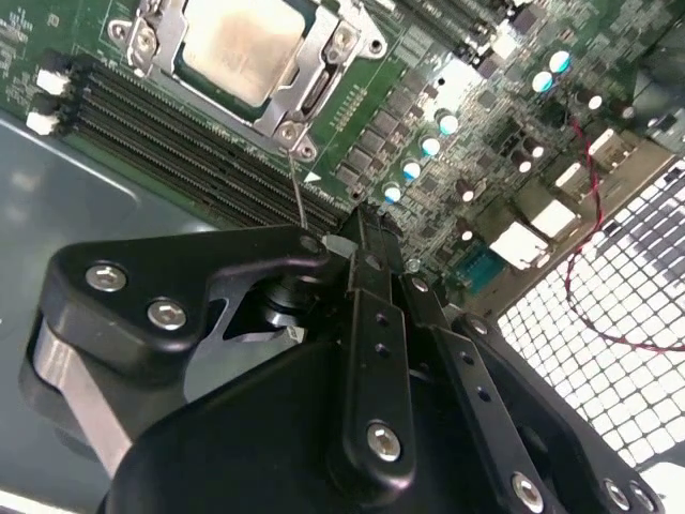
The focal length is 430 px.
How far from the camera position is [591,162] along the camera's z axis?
167mm

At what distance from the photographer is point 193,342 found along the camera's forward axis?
6.9 cm

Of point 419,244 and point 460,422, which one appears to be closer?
point 460,422

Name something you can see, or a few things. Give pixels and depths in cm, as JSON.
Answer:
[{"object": "perforated panel", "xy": [599, 354], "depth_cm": 14.9}, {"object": "silver cpu cover", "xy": [322, 80], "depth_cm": 18.2}, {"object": "thin metal locking lever", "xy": [298, 187], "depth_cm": 21.2}]

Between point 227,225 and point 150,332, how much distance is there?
166 mm

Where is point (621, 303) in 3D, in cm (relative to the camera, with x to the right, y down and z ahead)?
(10.2, 1.8, 15.2)

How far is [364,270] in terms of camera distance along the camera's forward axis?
4.45 inches

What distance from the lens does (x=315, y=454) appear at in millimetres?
63

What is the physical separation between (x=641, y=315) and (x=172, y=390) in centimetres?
15.0

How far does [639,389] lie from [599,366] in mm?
16

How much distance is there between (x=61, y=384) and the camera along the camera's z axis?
0.071 meters

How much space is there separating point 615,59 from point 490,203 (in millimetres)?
79

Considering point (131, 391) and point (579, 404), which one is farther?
point (579, 404)

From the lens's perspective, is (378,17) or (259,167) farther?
(259,167)

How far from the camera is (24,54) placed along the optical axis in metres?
0.185

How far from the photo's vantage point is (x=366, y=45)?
0.177m

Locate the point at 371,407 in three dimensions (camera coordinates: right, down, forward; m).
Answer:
(0.005, 0.024, 0.067)

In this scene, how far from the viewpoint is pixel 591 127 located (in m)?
0.185
